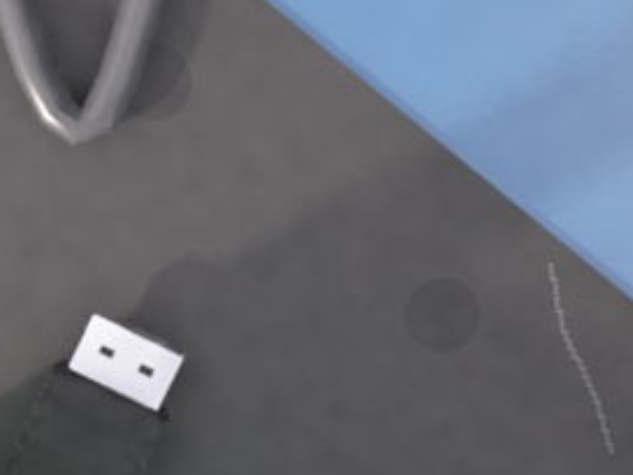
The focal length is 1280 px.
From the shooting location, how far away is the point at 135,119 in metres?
0.184

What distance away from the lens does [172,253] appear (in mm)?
186

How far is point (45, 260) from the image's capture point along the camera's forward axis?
0.185 metres

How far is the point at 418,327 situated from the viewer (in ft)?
0.618

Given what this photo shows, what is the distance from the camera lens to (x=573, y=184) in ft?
0.618

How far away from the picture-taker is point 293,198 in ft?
0.610

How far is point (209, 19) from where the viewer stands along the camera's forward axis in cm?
18.3
